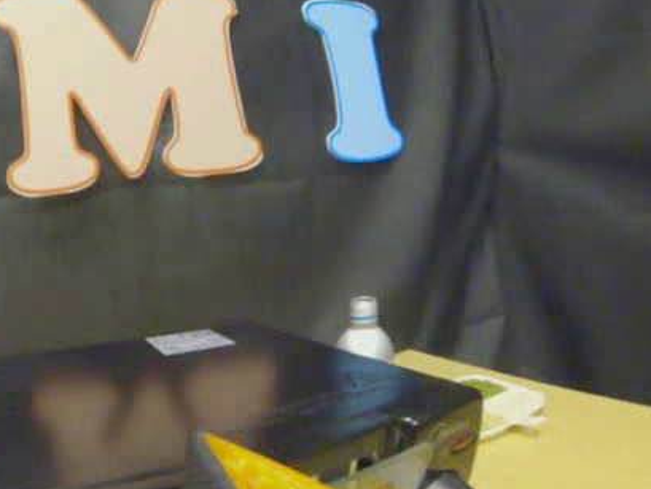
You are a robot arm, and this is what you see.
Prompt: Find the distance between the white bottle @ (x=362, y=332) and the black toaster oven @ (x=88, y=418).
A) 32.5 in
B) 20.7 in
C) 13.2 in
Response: C)

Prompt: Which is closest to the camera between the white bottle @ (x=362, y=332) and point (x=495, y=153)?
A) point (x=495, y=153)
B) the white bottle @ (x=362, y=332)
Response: B)

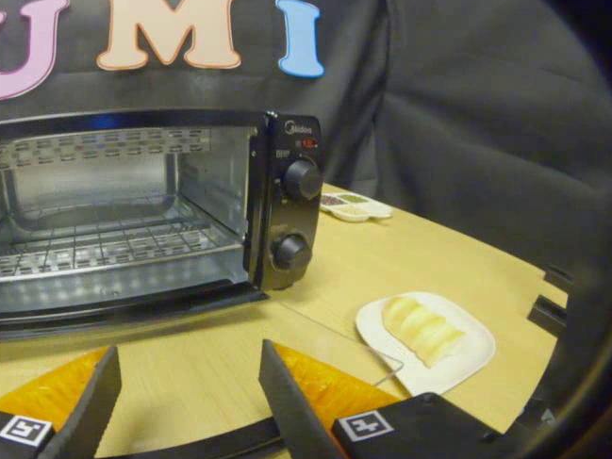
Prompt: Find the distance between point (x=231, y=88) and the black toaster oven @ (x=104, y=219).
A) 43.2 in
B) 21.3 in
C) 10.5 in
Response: B)

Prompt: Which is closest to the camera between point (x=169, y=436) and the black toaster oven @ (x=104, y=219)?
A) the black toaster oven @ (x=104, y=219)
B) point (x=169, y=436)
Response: B)

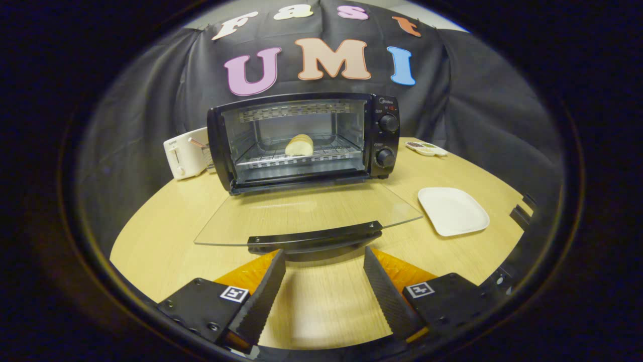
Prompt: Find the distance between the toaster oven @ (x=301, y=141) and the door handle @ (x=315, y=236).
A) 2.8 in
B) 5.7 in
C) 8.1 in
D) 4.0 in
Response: C)

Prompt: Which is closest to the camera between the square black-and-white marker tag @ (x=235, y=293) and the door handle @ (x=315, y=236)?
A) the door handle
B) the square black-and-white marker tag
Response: B)

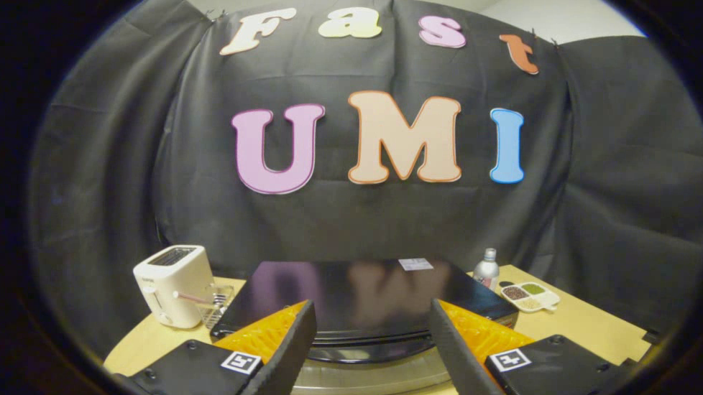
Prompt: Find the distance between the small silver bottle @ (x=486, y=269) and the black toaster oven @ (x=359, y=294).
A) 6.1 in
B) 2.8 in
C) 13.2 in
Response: C)

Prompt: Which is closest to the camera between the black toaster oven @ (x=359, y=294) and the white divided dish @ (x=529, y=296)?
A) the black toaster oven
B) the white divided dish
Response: A)

